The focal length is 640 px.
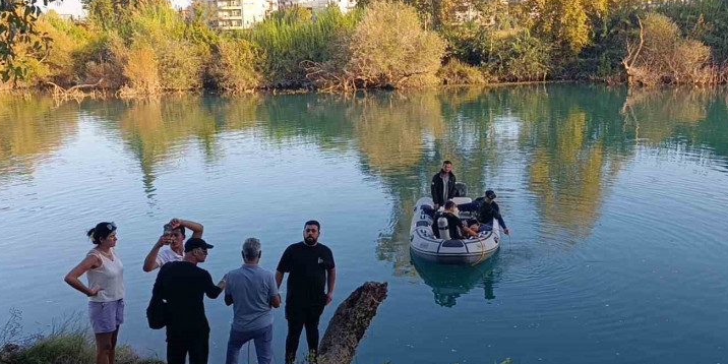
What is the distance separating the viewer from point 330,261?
6.31m

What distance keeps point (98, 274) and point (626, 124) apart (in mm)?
26214

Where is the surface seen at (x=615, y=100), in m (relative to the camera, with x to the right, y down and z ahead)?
(14.87, -4.84, 37.41)

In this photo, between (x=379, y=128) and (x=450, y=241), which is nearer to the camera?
(x=450, y=241)

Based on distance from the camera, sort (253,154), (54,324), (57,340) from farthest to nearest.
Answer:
(253,154)
(54,324)
(57,340)

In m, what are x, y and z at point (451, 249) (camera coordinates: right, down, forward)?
(1.48, 1.14, 10.76)

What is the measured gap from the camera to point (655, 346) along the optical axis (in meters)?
7.95

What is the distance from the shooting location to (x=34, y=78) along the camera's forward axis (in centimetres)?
5677

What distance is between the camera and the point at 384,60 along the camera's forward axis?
149ft

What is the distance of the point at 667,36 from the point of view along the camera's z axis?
144 ft

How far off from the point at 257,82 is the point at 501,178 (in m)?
38.2

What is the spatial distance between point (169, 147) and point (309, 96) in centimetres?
2229

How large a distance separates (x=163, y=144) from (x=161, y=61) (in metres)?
27.7

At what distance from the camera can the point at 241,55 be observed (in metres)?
51.9

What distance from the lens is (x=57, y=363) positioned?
6.29m

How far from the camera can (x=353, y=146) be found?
24.3 m

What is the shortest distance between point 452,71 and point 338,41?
31.3 ft

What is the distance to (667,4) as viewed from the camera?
4821 centimetres

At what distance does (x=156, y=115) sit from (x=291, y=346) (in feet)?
108

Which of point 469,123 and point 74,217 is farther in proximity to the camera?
point 469,123

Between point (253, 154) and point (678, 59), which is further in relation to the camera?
point (678, 59)

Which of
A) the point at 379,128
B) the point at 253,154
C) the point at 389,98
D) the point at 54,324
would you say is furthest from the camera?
the point at 389,98

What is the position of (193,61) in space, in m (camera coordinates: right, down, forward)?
(-13.60, -9.64, 52.16)
